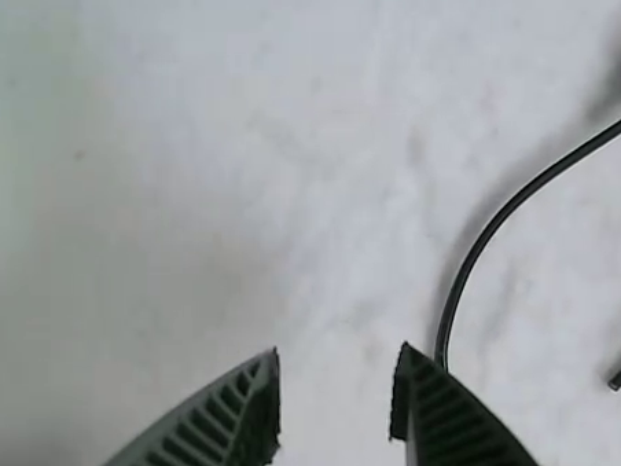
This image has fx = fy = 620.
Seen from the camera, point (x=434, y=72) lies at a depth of 20.7cm.
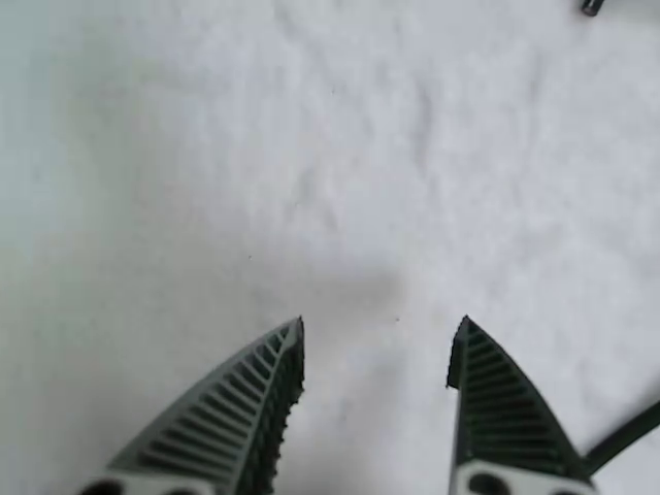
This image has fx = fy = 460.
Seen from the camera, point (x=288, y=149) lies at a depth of 15.4cm.
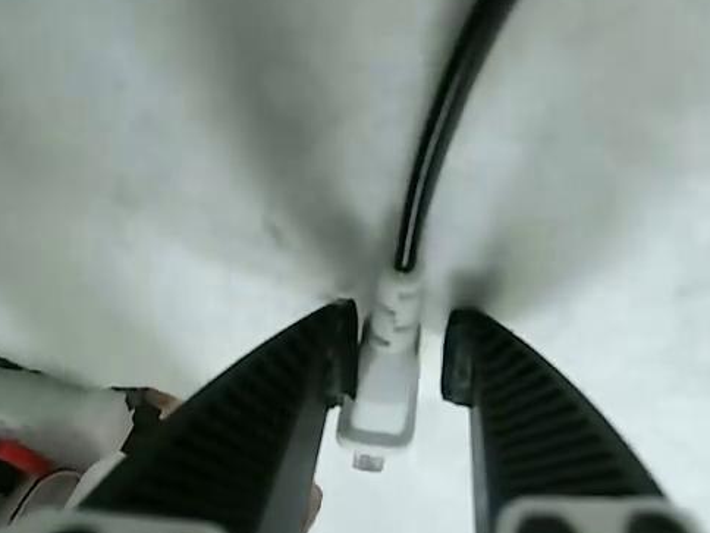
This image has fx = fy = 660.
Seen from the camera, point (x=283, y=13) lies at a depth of 7.9cm.
